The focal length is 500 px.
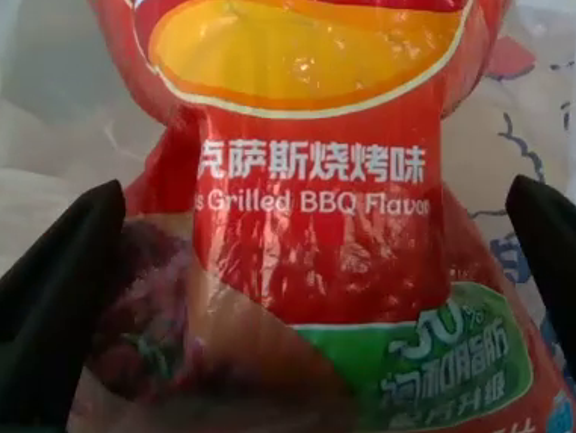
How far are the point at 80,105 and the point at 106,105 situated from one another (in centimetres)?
1.1

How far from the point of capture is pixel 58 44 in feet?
0.67

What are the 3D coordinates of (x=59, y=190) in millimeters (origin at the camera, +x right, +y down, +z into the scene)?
(-92, -11, 199)

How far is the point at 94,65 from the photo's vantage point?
215 mm

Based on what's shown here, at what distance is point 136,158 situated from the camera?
0.22 metres

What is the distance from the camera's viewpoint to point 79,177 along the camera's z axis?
0.675 ft

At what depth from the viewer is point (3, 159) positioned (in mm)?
197

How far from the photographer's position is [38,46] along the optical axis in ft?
0.66

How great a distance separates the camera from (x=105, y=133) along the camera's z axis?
21.9 cm

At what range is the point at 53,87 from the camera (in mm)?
209

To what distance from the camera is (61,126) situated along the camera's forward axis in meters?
0.21

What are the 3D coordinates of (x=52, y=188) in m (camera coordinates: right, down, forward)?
(-0.095, -0.011, 0.198)

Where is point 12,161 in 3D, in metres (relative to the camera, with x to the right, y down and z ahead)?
(-0.111, -0.022, 0.199)
